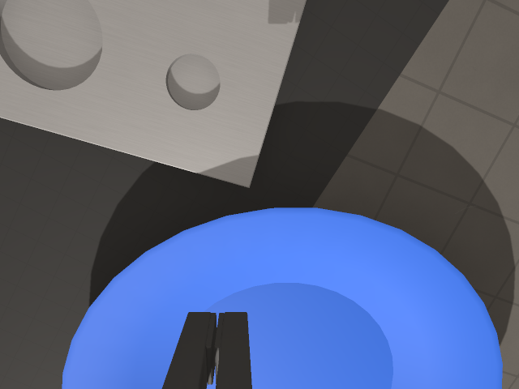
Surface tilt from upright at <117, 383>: 62°
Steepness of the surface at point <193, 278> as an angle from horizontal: 28°
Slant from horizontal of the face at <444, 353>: 28°
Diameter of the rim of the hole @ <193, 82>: 23 millimeters
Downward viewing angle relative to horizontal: 74°
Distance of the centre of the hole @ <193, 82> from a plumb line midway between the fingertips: 78 millimeters
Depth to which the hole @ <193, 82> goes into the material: 4 millimeters
